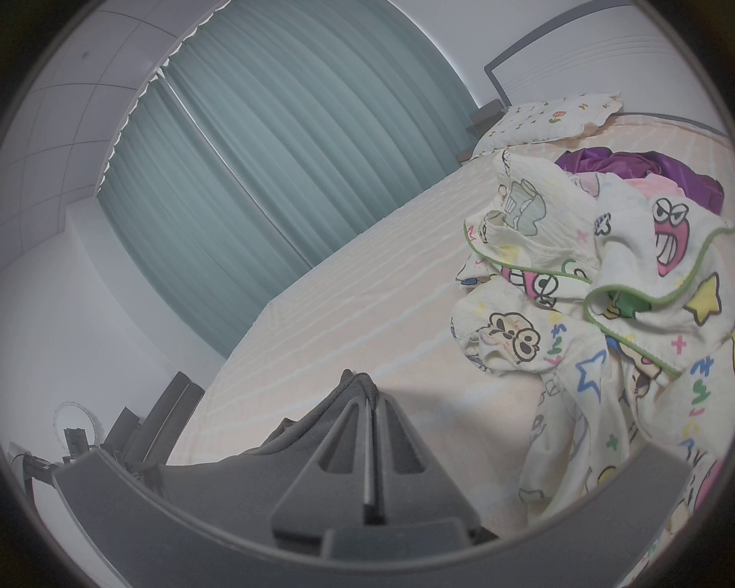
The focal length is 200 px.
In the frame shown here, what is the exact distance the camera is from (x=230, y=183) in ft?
3.89

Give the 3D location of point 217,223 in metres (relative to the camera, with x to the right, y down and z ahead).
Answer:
(-1.223, -0.578, 1.330)

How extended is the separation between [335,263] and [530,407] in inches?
31.38

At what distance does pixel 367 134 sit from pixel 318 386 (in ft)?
4.69

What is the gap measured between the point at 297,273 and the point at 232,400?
124.0 cm

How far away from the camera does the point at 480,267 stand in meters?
0.17

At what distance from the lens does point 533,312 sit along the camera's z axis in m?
0.11

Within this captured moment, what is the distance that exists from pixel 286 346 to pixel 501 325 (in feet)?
1.50

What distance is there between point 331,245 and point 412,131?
984 mm

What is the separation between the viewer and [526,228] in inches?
4.40

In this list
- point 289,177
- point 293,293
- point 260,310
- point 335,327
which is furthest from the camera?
point 260,310

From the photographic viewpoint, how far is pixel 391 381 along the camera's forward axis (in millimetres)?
207

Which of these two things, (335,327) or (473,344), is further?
(335,327)

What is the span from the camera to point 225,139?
99.9 cm

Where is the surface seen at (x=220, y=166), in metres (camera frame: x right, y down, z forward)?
(-1.093, -0.952, 1.110)

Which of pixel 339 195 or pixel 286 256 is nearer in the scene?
pixel 339 195

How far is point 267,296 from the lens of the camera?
166.2cm

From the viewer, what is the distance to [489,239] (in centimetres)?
13.1

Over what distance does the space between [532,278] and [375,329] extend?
0.747 ft

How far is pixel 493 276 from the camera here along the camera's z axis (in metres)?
0.14

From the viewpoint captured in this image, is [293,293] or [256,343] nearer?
[256,343]

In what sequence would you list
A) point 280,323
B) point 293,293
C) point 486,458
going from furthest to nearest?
point 293,293 > point 280,323 > point 486,458

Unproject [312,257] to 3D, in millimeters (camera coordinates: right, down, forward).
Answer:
(-410, -281, 1466)
